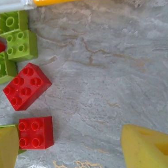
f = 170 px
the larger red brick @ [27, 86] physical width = 1.4 inches
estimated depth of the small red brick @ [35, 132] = 7.0 inches
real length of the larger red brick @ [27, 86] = 2.0 inches
